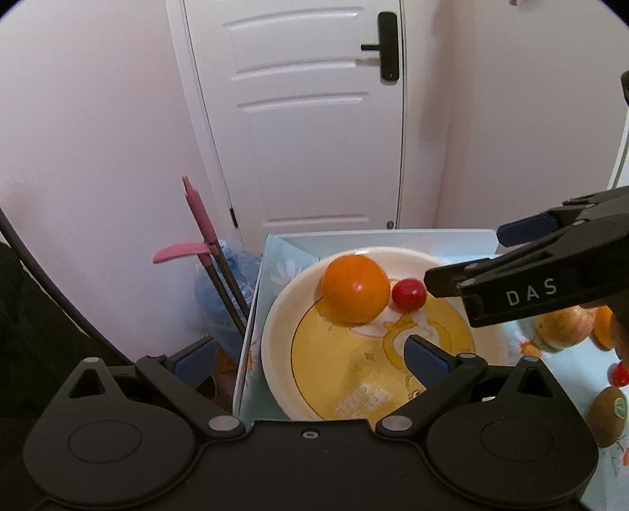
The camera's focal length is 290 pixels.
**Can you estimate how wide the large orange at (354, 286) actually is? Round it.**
Approximately 6 cm.

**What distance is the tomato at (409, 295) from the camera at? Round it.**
Estimated at 25 cm.

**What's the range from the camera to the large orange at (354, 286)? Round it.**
24 cm, roughly.

